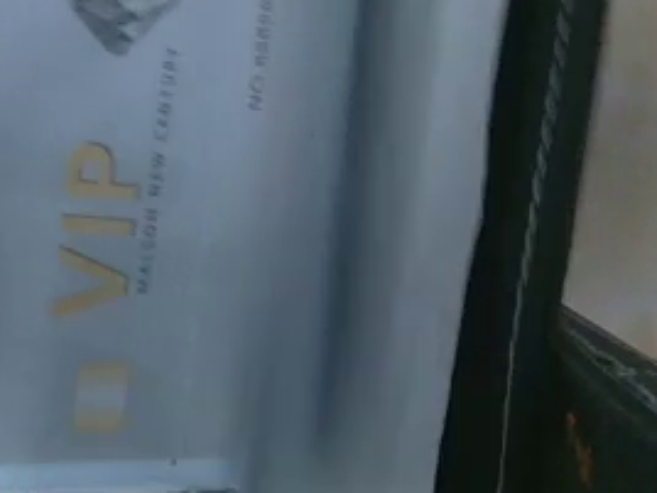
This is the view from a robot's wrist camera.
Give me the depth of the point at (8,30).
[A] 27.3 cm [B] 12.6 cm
[B]

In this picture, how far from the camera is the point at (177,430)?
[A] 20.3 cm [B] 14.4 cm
[B]

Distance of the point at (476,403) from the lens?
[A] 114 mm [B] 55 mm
[A]

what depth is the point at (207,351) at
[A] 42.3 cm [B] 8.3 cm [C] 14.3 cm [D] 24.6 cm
[C]

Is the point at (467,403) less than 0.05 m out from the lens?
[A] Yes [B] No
[B]

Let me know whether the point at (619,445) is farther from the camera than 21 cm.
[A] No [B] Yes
[A]

